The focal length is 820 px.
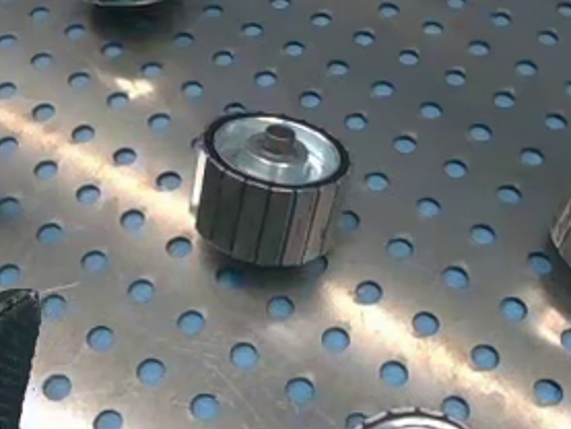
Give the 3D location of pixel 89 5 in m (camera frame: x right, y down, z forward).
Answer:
(-0.067, -0.071, 0.273)

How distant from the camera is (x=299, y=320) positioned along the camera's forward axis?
204mm

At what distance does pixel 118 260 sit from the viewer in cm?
21.2

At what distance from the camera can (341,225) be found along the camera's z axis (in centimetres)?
22.5

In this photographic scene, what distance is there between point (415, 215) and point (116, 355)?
0.089 meters

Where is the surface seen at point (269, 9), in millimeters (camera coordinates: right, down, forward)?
(-6, -69, 276)

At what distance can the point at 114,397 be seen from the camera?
7.46 inches

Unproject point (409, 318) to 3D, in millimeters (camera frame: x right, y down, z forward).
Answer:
(31, 26, 207)

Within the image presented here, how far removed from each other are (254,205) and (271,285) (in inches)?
1.21

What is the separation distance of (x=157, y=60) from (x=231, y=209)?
8.8cm

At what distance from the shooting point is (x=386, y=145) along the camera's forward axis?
241 mm

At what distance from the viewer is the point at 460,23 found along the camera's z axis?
0.275 meters

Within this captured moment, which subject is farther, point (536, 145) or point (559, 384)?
point (536, 145)

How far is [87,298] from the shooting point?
20.5 cm

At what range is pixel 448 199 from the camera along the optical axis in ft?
0.755

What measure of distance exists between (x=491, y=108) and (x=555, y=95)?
0.83 inches

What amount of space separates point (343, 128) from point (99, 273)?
84 millimetres

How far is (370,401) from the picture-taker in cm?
19.3

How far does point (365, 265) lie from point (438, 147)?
0.158 feet

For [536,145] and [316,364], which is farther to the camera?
[536,145]
